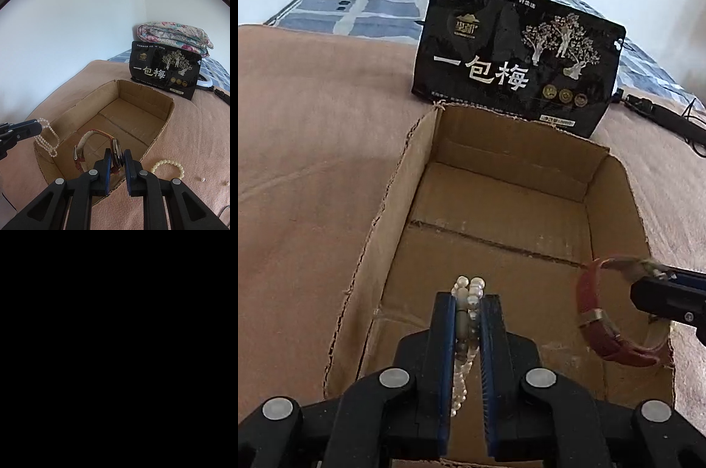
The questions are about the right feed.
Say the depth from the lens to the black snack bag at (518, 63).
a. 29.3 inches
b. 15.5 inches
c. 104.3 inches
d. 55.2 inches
b
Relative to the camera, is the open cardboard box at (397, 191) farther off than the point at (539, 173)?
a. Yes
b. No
b
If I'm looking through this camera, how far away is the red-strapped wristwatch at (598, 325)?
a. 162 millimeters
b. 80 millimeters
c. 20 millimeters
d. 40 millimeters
a
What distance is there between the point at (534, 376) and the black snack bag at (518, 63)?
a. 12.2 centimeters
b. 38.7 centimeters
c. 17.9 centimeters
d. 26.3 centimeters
b
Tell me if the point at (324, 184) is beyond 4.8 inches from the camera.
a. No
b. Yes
b
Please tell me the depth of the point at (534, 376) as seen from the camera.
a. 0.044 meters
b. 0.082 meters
b
